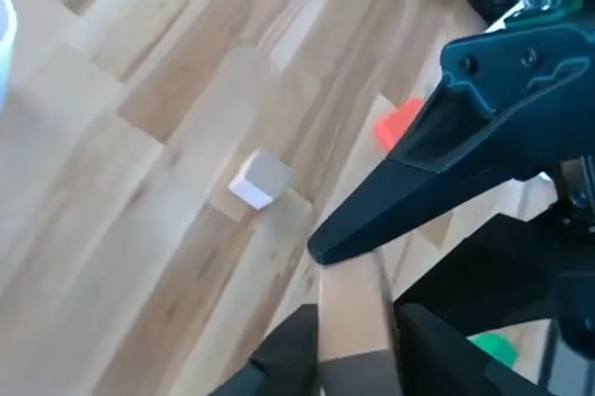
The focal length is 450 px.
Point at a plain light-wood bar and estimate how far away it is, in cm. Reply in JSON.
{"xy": [357, 359], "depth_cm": 8.5}
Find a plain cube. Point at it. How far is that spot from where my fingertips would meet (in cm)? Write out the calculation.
Where the fingertips would meet: pixel (360, 328), depth ≈ 11.0 cm
Plain cube: pixel (259, 181), depth ≈ 31.8 cm
Ahead = object depth − fingertip depth = 31.8 − 11.0 = 20.8 cm
Right of the fingertips ≈ -5.3 cm
Down from the fingertips ≈ -6.9 cm
Total distance = √(ahead² + right² + down²) = √(20.8² + (-5.3)² + (-6.9)²) = 22.5 cm
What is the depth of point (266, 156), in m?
0.325
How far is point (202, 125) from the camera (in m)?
0.335
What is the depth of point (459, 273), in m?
0.145
